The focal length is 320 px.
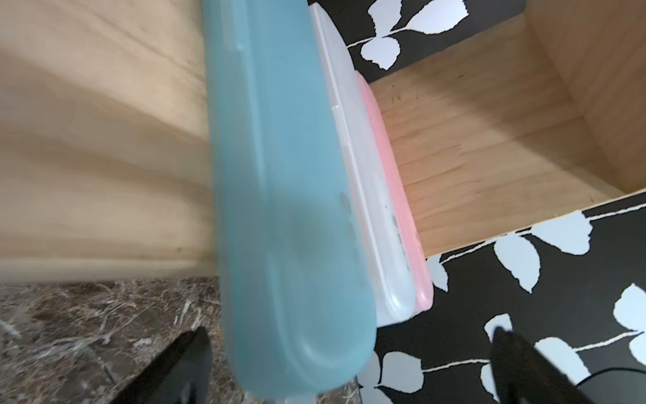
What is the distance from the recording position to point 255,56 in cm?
10.7

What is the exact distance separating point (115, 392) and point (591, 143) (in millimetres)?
439

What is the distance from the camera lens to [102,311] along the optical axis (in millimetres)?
281

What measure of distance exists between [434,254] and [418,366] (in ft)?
1.569

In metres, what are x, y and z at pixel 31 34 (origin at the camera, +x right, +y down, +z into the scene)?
(-0.055, -0.030, 0.064)

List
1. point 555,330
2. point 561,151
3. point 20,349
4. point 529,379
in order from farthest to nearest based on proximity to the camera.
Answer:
point 555,330 → point 561,151 → point 20,349 → point 529,379

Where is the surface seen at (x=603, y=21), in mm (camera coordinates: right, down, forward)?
(197, -118, 193)

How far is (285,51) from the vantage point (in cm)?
12.8

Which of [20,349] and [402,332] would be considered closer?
[20,349]

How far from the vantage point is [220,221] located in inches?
3.68

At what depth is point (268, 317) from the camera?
83mm

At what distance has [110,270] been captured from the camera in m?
0.072

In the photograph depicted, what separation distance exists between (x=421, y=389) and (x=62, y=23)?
781mm

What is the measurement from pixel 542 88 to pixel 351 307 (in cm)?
30.6

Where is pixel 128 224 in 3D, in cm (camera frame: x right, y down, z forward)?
(-4.0, 0.4, 7.3)

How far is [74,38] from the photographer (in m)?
0.071

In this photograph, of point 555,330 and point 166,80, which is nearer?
point 166,80

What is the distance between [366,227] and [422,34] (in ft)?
1.484

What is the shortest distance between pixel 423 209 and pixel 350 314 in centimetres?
23.5

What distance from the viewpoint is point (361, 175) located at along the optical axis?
0.634 ft

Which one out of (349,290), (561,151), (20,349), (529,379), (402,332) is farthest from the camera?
(402,332)

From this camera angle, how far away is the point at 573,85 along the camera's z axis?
266 mm

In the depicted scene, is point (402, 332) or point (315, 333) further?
point (402, 332)
